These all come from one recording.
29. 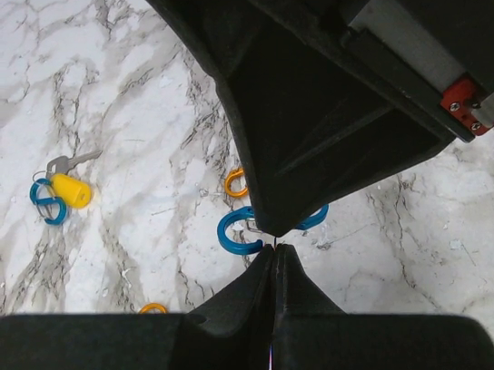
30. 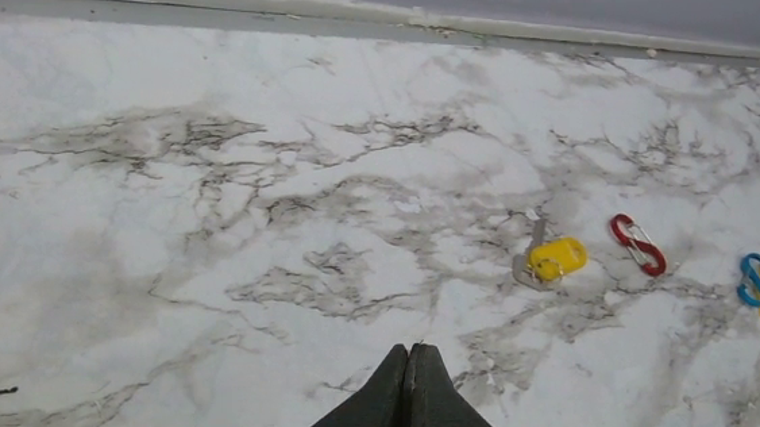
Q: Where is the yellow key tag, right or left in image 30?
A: Right
